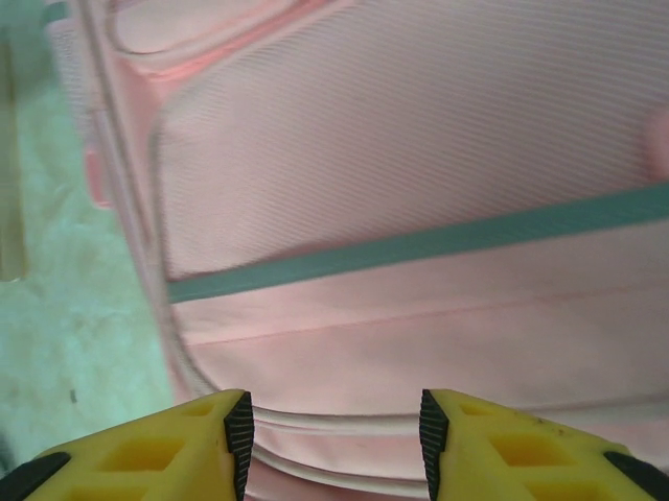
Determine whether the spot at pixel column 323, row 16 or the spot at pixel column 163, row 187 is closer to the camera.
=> the spot at pixel column 323, row 16
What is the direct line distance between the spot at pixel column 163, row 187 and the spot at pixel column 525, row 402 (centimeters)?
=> 15.9 cm
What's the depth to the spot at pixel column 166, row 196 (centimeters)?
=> 17.4 cm
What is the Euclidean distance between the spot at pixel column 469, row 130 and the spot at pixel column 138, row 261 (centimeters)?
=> 14.8 cm
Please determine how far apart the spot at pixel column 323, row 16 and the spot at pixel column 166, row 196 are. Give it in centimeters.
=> 9.5 cm
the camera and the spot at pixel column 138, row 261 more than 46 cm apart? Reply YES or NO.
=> NO
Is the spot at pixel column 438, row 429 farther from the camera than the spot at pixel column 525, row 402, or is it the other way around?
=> the spot at pixel column 525, row 402
